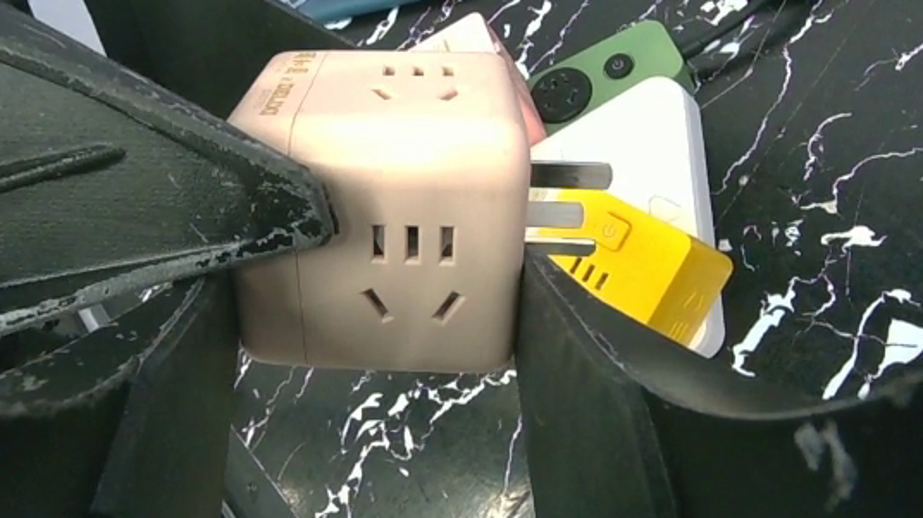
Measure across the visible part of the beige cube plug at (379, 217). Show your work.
Actual size ≈ 6.7 cm
Edges: (379, 52), (379, 369)
Apparent size = 369 - 52 = 317 px
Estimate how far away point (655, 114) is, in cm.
32.9
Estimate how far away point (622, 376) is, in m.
0.078
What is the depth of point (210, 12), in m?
0.176
